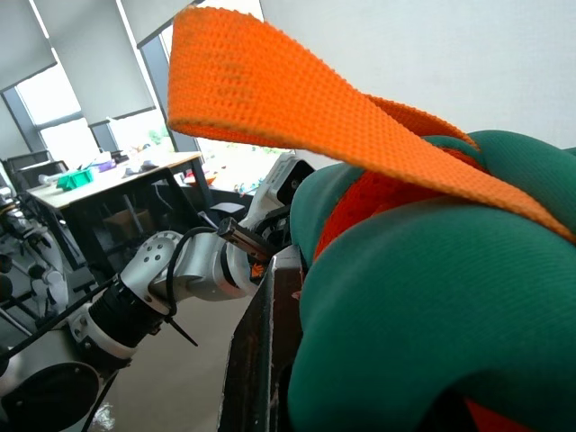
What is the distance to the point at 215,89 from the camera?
5.4 cm

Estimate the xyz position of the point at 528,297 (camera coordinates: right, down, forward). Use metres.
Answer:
(0.035, 0.012, 0.050)

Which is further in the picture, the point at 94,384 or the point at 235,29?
the point at 94,384

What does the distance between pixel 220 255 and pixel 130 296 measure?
3.76 inches

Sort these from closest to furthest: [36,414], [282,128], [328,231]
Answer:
[282,128] → [328,231] → [36,414]

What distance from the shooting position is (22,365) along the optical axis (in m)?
0.293

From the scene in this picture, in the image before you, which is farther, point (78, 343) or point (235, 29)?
point (78, 343)

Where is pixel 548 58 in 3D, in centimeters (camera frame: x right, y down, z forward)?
(51.9, -30.7, 68.5)

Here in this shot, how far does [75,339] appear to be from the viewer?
32.0 centimetres

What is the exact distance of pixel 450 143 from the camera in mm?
72

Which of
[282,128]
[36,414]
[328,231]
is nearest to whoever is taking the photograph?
[282,128]

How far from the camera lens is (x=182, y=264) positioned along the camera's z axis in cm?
32.5

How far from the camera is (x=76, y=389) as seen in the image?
0.308 metres

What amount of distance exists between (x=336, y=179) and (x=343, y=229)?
12 mm

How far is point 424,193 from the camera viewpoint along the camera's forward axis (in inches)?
2.48

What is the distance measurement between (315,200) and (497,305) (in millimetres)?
43

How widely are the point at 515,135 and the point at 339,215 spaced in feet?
0.123

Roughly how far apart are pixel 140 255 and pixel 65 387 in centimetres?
12.8

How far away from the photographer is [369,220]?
6.3 centimetres

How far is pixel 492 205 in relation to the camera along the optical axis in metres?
0.056

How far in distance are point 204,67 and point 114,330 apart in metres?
0.328

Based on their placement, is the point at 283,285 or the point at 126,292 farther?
the point at 126,292

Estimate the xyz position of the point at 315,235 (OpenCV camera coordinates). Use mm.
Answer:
(7, 4, 78)
